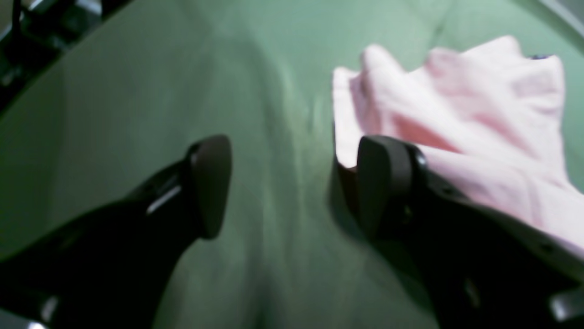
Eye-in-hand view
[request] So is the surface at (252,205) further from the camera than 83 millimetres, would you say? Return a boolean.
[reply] True
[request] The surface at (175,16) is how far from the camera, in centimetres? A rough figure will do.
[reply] Approximately 29 centimetres
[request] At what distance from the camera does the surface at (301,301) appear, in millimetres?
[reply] Approximately 180 millimetres
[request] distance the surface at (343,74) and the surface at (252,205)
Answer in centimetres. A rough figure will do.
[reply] Approximately 17 centimetres
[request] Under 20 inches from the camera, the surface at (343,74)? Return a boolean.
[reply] True
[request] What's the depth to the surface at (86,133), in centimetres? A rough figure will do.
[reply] Approximately 22 centimetres
